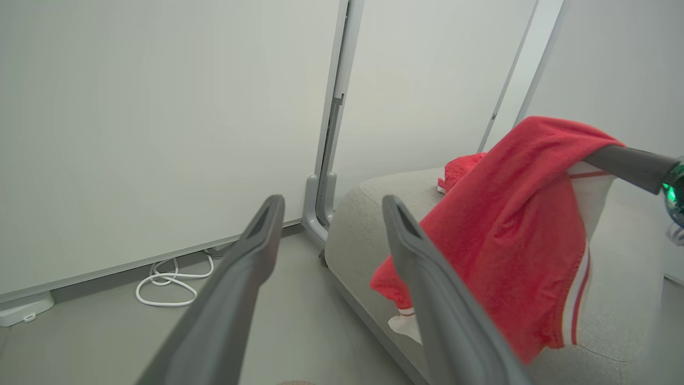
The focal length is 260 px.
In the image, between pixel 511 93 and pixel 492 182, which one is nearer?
pixel 492 182

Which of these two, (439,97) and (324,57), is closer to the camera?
(324,57)

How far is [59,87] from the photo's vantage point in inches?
16.43

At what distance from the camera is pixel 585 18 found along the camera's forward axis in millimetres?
1079

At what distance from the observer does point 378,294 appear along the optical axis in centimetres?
51.9

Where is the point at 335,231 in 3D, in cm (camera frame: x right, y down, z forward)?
(-1.4, 11.4, 63.1)

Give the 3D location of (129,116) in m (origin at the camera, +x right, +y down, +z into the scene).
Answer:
(-0.413, -0.132, 0.497)

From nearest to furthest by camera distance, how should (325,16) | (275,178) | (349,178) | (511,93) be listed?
(325,16)
(275,178)
(349,178)
(511,93)

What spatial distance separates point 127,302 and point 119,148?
0.372 metres

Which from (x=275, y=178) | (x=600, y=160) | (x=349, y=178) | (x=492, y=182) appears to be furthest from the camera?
(x=349, y=178)

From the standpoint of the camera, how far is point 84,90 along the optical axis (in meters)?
0.439

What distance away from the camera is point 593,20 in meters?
1.058

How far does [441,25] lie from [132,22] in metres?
0.898

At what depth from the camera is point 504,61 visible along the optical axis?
49.51 inches

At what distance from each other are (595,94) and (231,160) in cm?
150.0

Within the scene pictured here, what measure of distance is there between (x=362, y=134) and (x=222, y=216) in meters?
0.519

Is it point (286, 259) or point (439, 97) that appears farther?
point (439, 97)

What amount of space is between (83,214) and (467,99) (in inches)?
55.27

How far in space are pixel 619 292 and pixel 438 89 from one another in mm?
883

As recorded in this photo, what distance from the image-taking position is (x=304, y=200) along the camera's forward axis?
884mm

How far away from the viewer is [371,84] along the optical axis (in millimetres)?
837

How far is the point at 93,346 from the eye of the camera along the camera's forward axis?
50.1 cm

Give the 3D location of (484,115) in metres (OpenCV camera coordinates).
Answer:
(0.766, -0.368, 1.384)
